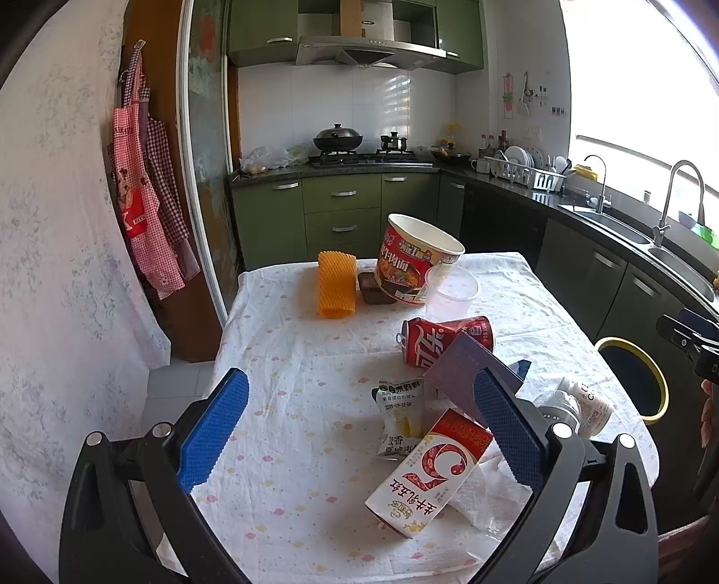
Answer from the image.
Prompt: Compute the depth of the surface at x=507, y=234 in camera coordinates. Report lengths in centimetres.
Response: 110.7

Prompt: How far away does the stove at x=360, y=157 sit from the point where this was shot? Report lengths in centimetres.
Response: 160.6

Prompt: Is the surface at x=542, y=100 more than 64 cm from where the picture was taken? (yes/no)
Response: Yes.

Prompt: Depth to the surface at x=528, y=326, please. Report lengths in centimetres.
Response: 38.7

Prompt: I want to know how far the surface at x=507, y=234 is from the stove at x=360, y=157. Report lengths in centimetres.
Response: 102.6

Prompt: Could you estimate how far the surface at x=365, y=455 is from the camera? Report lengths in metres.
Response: 0.235

